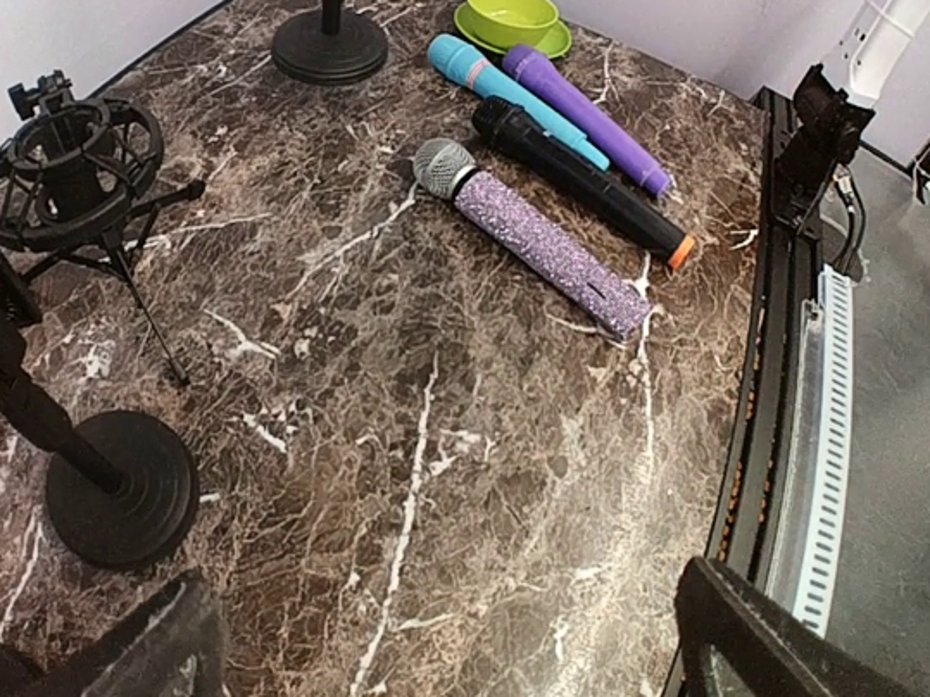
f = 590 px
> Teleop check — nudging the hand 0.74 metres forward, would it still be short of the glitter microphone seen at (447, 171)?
no
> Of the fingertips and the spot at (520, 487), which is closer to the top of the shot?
the spot at (520, 487)
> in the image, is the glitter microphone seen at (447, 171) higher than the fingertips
yes
